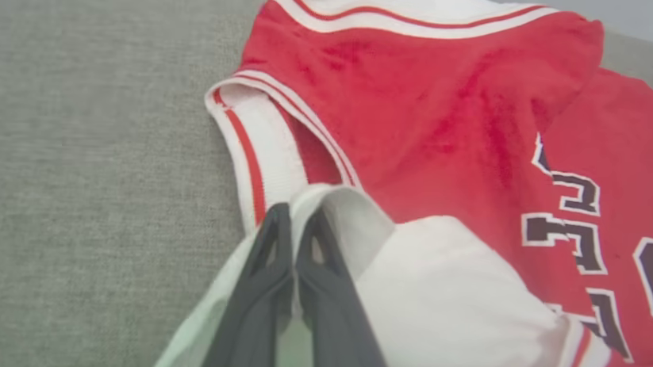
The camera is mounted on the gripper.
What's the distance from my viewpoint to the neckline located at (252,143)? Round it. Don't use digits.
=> six inches
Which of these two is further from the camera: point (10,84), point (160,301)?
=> point (10,84)
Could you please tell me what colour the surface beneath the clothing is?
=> The surface is grey.
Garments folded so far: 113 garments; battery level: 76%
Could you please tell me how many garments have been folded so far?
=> So far, 113 garments have been folded.
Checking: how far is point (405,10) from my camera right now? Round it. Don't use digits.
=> eight inches
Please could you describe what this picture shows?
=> A dark two-fingered gripper is at a piece of white fabric beside a red sleeveless jersey with white trim and dark lettering, all on a grey surface.
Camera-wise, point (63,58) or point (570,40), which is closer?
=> point (63,58)
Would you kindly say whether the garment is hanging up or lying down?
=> Lying down
